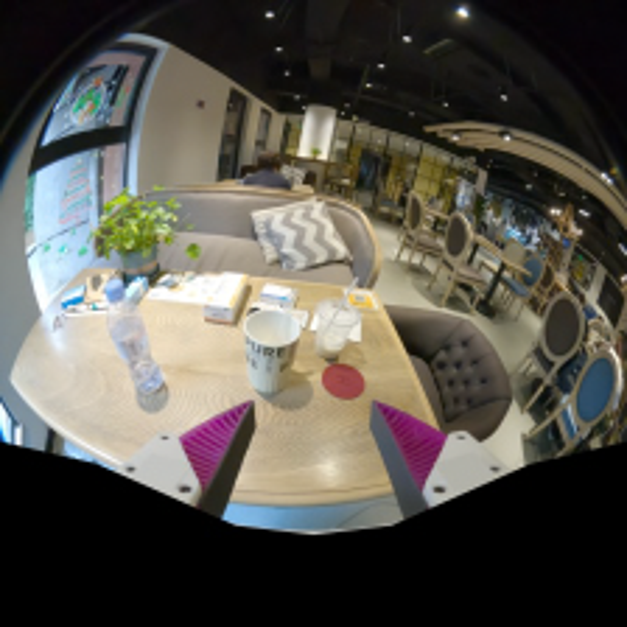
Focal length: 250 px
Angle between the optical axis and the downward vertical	54 deg
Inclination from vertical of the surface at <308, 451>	90 deg
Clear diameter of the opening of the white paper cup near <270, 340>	8.2 cm
